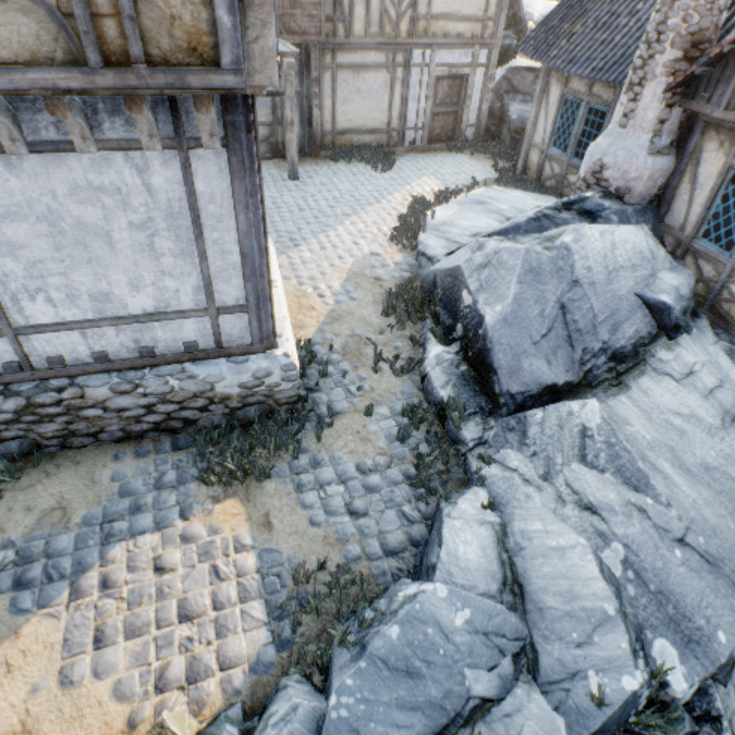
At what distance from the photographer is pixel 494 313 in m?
6.53

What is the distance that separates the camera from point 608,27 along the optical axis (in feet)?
32.8

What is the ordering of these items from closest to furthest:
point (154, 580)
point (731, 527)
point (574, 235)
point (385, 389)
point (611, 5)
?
point (154, 580) < point (731, 527) < point (385, 389) < point (574, 235) < point (611, 5)

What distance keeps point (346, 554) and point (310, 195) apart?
9414mm

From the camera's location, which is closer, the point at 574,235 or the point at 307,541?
the point at 307,541

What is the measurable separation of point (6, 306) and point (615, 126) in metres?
9.86

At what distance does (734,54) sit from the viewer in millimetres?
6960

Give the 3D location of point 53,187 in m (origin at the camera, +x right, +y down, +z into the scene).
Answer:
(-2.74, -1.57, 4.05)

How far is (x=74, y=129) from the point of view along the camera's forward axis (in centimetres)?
369

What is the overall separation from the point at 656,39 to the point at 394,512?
8.58 metres

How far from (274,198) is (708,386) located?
32.0ft

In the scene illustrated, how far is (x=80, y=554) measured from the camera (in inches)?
193

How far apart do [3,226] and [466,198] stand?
31.5ft

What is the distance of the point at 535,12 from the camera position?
2786 cm

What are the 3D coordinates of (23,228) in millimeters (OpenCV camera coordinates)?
(-3099, -1263, 4211)

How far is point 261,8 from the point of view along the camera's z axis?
317 cm

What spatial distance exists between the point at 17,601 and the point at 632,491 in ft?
20.5

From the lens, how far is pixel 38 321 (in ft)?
15.9

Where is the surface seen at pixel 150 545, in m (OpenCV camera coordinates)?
(-2.21, 1.79, 5.00)

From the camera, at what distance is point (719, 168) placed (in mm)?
7714

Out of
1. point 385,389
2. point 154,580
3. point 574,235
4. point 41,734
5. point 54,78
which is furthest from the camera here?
point 574,235

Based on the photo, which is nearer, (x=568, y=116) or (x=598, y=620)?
(x=598, y=620)

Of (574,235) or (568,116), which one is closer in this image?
(574,235)
